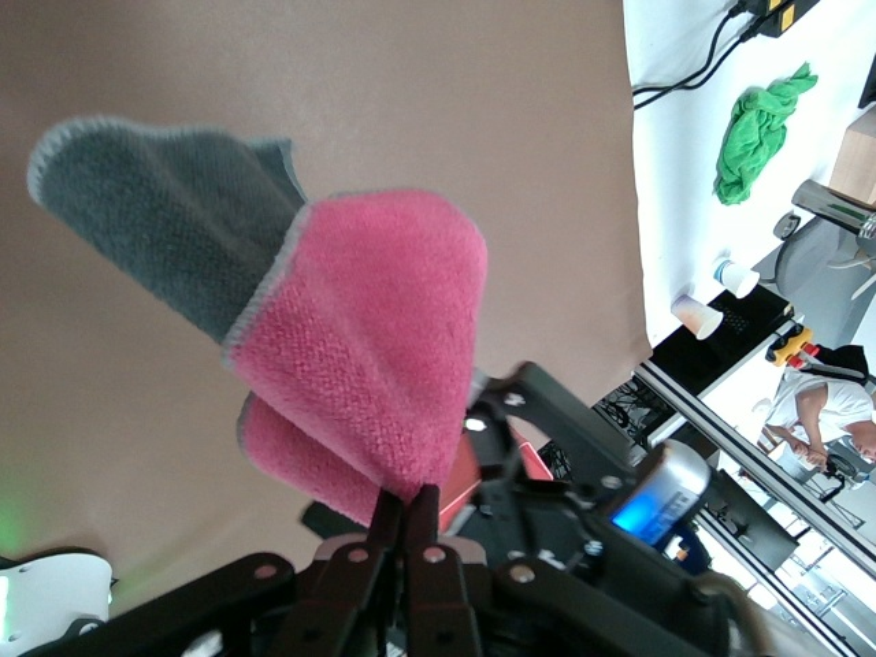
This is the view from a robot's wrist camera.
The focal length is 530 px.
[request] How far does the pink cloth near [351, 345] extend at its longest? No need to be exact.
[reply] 103 mm
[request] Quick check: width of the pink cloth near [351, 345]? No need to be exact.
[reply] 69 mm
